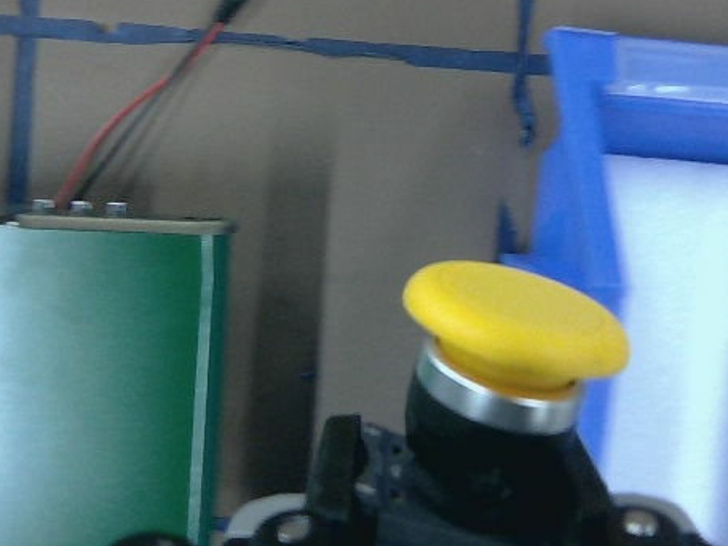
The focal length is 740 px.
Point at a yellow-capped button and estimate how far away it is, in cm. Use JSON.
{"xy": [519, 331], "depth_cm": 12.9}
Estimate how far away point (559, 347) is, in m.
0.129
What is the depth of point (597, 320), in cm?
14.0
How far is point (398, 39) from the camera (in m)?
0.362
